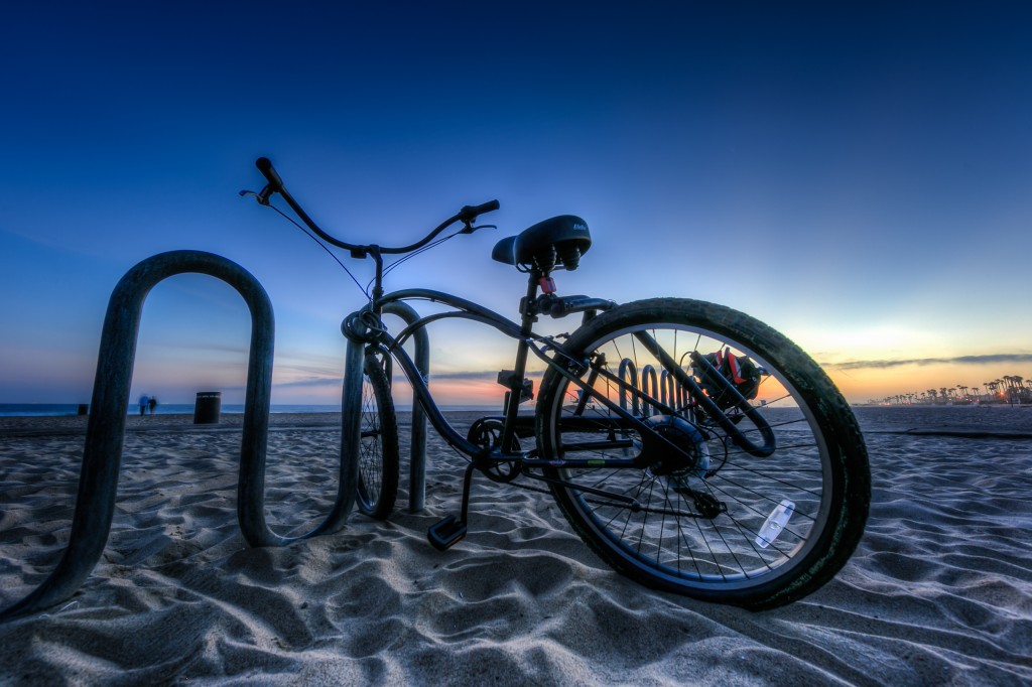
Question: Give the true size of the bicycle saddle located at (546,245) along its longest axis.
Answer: 223 mm

